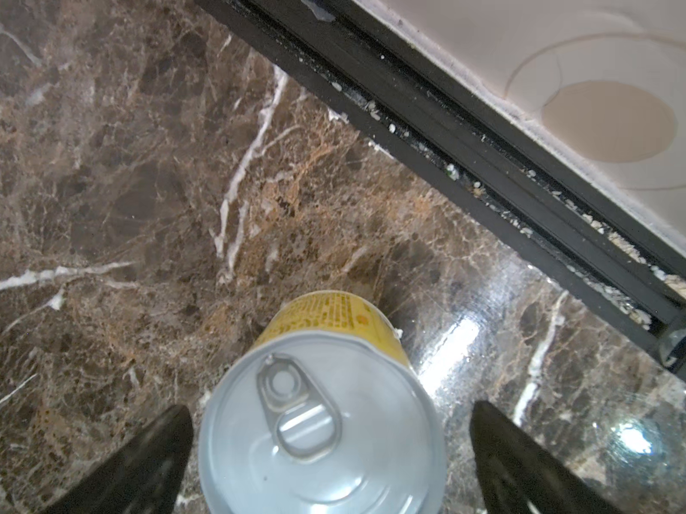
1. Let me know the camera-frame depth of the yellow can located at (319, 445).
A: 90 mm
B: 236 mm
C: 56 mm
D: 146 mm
A
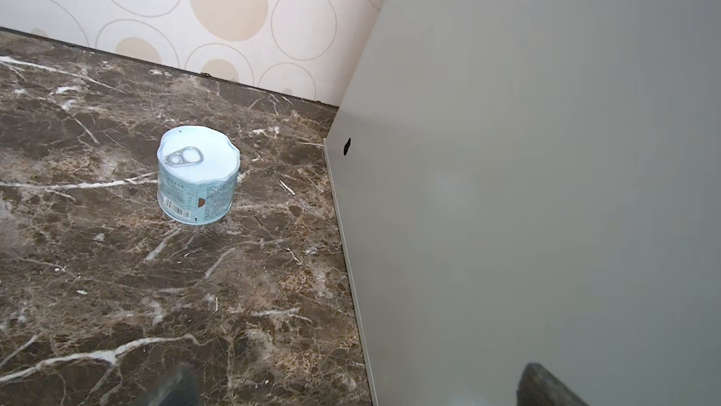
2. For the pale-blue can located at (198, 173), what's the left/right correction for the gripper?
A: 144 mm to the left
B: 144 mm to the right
A
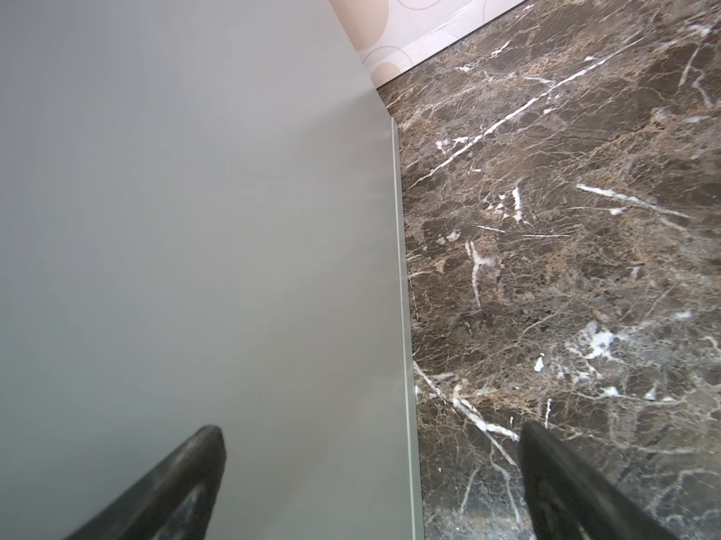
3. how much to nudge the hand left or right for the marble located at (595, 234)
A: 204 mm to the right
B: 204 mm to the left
A
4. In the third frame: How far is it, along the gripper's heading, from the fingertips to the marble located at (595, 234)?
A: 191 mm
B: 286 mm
A
